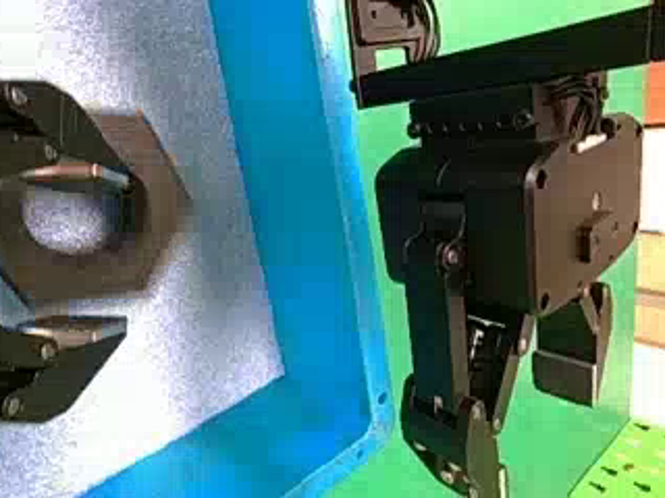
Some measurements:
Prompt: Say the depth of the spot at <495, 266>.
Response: Roughly 12.4 centimetres from the viewpoint.

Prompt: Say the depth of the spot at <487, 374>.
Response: Roughly 14.7 centimetres from the viewpoint.

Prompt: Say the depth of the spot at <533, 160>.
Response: Roughly 11.4 centimetres from the viewpoint.

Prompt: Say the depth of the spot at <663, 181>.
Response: Roughly 211.4 centimetres from the viewpoint.

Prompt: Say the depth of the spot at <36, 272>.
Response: Roughly 20.9 centimetres from the viewpoint.

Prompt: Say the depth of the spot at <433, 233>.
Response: Roughly 13.3 centimetres from the viewpoint.

